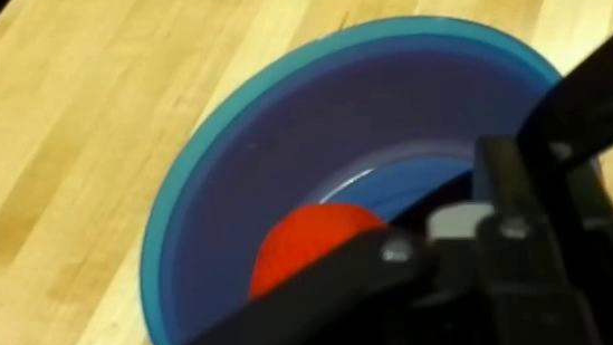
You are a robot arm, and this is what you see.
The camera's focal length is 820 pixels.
**Question:** The point at (506, 142) vs the point at (3, 296): is the first one farther from the camera?
**Answer:** Nope.

**Question:** How far from the camera would you say the point at (94, 84) is? Use a full sentence.
**Answer:** The distance between the lens and the point at (94, 84) is 39cm.

**Question:** How far does the camera sit from the point at (65, 12)? Use a full sentence.
**Answer:** The depth of the point at (65, 12) is 44cm.

**Question:** Depth reading at the point at (360, 268)? Use a full sentence.
**Answer:** From the viewpoint of this photo, the point at (360, 268) is 12cm away.

**Question:** Please report the distance between the lens and the point at (16, 241). Use a full sentence.
**Answer:** In this image, the depth of the point at (16, 241) is roughly 35cm.

